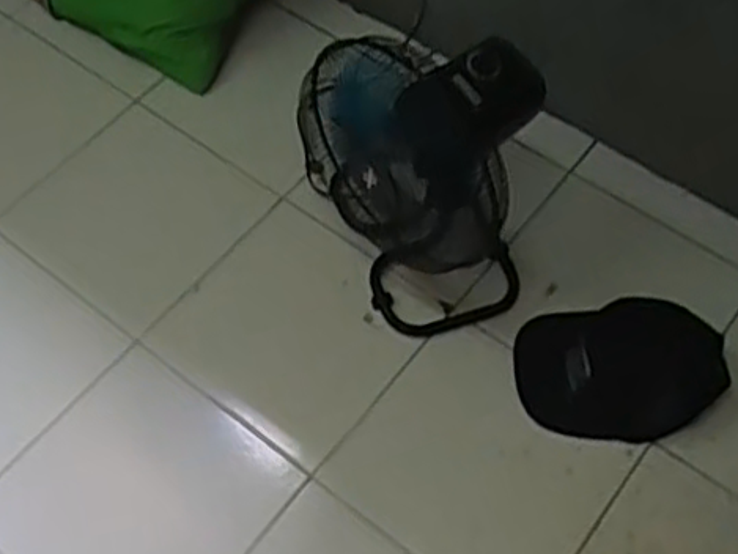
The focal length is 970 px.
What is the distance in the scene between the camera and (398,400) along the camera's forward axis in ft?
4.200

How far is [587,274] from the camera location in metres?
1.404

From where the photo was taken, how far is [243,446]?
124.1 cm

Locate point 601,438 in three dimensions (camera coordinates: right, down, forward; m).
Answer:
(0.293, 0.204, 1.241)

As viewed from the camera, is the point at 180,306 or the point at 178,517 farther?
the point at 180,306

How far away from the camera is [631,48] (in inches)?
66.12

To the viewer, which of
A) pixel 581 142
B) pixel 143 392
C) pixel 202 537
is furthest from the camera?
pixel 581 142

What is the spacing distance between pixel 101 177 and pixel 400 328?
617 mm

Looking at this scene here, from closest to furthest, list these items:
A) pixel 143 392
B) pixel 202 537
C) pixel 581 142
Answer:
pixel 202 537
pixel 143 392
pixel 581 142

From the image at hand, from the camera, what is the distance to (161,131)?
1573 millimetres

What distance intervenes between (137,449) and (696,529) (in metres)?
0.698

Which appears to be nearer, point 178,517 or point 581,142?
point 178,517

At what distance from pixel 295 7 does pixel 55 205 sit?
532 millimetres

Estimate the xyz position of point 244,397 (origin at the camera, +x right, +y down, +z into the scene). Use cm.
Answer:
(-16.6, 16.0, 128.5)

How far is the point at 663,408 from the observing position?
124.7 centimetres

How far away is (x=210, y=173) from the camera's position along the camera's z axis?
61.87 inches

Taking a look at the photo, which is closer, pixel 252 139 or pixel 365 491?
pixel 365 491

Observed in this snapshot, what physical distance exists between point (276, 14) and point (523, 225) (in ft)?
1.838

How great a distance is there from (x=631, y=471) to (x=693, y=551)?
4.50 inches

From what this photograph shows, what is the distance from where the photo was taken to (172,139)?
1.578 meters

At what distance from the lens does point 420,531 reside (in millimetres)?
1179

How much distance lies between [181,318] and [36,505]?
30.8 cm

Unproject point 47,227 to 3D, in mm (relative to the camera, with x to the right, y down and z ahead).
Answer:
(-556, -86, 1649)
